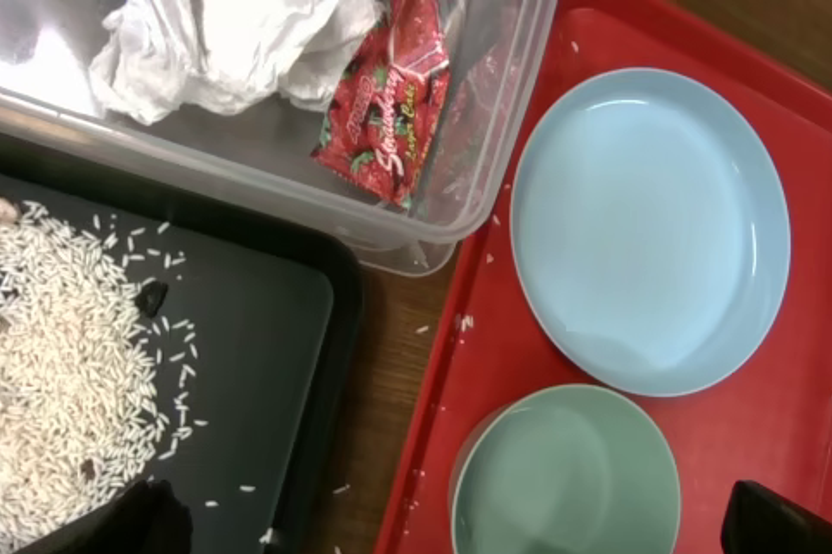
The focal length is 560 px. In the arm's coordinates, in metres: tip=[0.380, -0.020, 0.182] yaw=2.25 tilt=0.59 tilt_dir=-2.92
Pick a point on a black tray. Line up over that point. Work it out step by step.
Black tray: at (270, 290)
Spot straight below the gripper: (344, 405)
Gap right in the picture ≈ -0.037 m
Gap up in the picture ≈ 0.054 m
Picture right, in the arm's axes = (cos(yaw), sin(yaw)) = (cos(2.25), sin(2.25)) = (-0.628, 0.778)
Picture up, in the arm's axes = (-sin(yaw), cos(yaw)) = (-0.778, -0.628)
Move = gap right × picture right + gap up × picture up = -0.037 × (-0.628, 0.778) + 0.054 × (-0.778, -0.628) = (-0.019, -0.063) m
New position = tip + move = (0.380, -0.020) + (-0.019, -0.063) = (0.361, -0.083) m
Distance to move = √((-0.019)² + (-0.063)²) = 0.066 m
Lined up before moving (within 0.02 m)? 0.066 ≥ 0.02, so no
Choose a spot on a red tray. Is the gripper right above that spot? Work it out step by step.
Red tray: at (775, 428)
Spot straight below the gripper: (344, 405)
Gap right in the picture ≈ 0.272 m
Gap up in the picture ≈ -0.020 m
Picture right, in the arm's axes = (cos(yaw), sin(yaw)) = (cos(2.25), sin(2.25)) = (-0.628, 0.778)
Picture up, in the arm's axes = (-sin(yaw), cos(yaw)) = (-0.778, -0.628)
Move = gap right × picture right + gap up × picture up = 0.272 × (-0.628, 0.778) + (-0.020) × (-0.778, -0.628) = (-0.155, 0.224) m
New position = tip + move = (0.380, -0.020) + (-0.155, 0.224) = (0.225, 0.204) m
Distance to move = √((-0.155)² + 0.224²) = 0.272 m
Lined up (within 0.02 m)? 0.272 ≥ 0.02, so no
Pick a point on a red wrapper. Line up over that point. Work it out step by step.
Red wrapper: at (389, 97)
Spot straight below the gripper: (344, 405)
Gap right in the picture ≈ 0.015 m
Gap up in the picture ≈ 0.150 m
Picture right, in the arm's axes = (cos(yaw), sin(yaw)) = (cos(2.25), sin(2.25)) = (-0.628, 0.778)
Picture up, in the arm's axes = (-sin(yaw), cos(yaw)) = (-0.778, -0.628)
Move = gap right × picture right + gap up × picture up = 0.015 × (-0.628, 0.778) + 0.150 × (-0.778, -0.628) = (-0.126, -0.083) m
New position = tip + move = (0.380, -0.020) + (-0.126, -0.083) = (0.254, -0.103) m
Distance to move = √((-0.126)² + (-0.083)²) = 0.151 m
Lined up before moving (within 0.02 m)? 0.151 ≥ 0.02, so no
